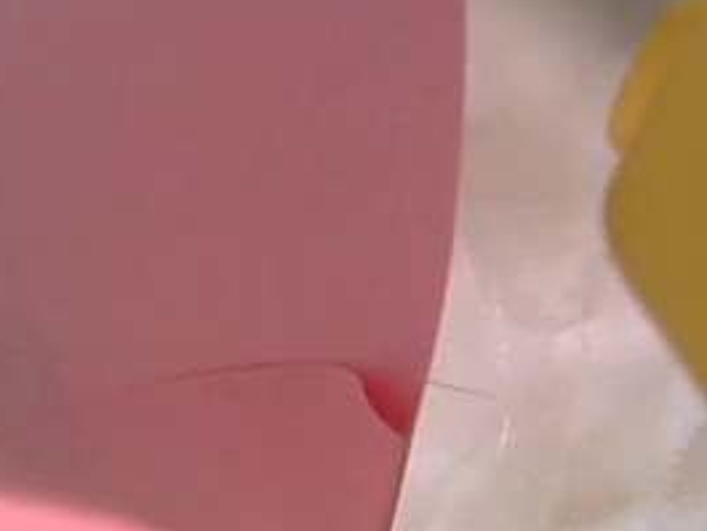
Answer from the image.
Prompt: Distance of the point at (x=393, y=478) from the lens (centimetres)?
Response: roughly 14.1 cm

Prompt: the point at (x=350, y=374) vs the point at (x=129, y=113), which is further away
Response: the point at (x=350, y=374)

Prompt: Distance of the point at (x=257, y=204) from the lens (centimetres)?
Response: roughly 12.0 cm

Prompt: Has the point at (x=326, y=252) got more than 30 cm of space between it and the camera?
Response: no

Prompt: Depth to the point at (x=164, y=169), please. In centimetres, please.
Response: roughly 11.4 cm

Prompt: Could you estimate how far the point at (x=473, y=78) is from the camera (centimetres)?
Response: roughly 12.5 cm

